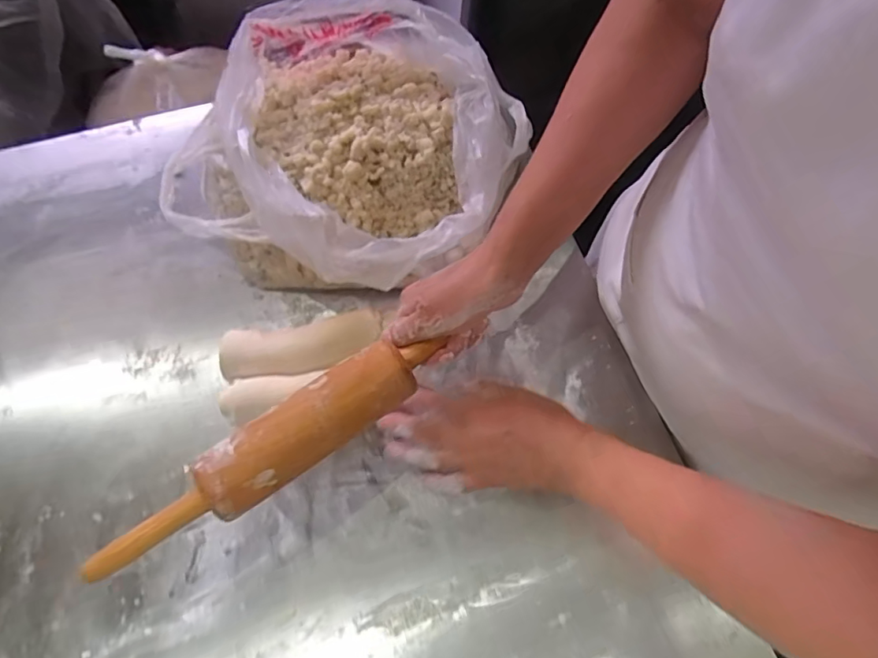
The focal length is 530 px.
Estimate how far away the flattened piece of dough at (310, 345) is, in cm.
52.5
